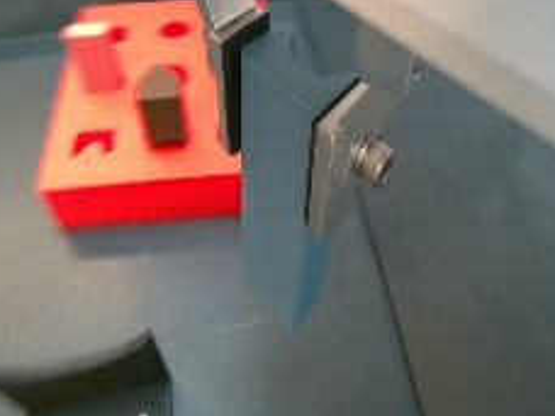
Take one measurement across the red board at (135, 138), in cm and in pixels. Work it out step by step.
Actual size ≈ 23.1 cm
Opposite edges: (124, 6), (142, 219)
Size in the image = sqrt((142 - 124)^2 + (219 - 6)^2) = 214 px
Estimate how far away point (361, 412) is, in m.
0.321
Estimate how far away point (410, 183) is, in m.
0.366
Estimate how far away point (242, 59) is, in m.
0.132
